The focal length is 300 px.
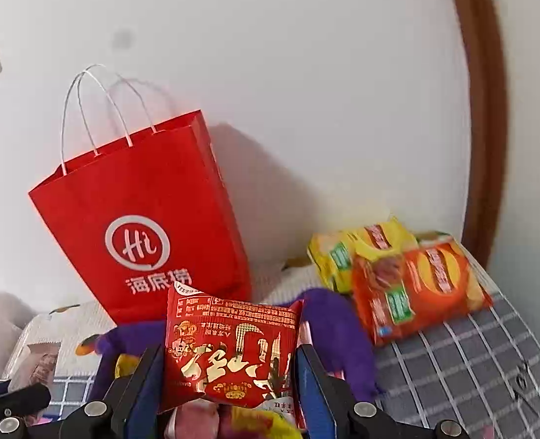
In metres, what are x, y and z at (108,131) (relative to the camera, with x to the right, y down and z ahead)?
(-0.229, -0.139, 0.386)

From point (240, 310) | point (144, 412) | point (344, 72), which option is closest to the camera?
point (144, 412)

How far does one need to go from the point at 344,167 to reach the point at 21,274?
65.0 centimetres

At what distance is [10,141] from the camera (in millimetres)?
349

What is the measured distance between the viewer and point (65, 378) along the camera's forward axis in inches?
13.35

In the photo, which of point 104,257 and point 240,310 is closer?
point 240,310

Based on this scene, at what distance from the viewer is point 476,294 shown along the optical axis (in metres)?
0.327

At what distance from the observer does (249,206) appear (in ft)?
1.572

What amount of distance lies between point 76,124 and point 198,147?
229 millimetres

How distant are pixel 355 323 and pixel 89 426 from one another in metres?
0.313

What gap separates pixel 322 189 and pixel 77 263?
0.382 metres

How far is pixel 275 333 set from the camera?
106mm

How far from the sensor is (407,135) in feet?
1.503

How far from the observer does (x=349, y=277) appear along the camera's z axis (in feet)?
1.308

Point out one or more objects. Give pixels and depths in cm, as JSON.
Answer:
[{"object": "red packet", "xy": [232, 350], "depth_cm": 9.8}]

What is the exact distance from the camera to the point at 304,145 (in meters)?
0.447

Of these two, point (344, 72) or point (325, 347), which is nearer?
point (325, 347)

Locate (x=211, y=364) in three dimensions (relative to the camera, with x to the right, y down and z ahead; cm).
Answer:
(-1.9, 5.0, 9.4)
